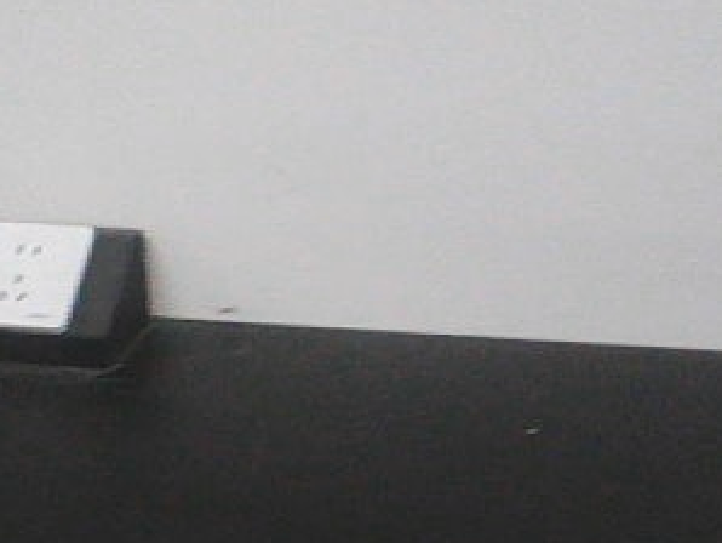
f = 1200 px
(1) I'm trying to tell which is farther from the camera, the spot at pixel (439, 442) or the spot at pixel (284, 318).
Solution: the spot at pixel (284, 318)
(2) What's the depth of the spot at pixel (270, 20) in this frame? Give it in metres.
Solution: 0.759 metres
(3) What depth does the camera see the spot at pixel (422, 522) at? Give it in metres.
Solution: 0.610 metres
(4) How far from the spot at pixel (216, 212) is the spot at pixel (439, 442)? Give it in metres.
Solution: 0.236 metres
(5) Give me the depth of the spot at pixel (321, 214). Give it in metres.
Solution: 0.802 metres
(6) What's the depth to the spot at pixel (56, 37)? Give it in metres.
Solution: 0.781 metres
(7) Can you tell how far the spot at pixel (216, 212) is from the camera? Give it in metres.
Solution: 0.812 metres
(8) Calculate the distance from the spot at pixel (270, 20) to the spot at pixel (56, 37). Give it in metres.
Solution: 0.143 metres
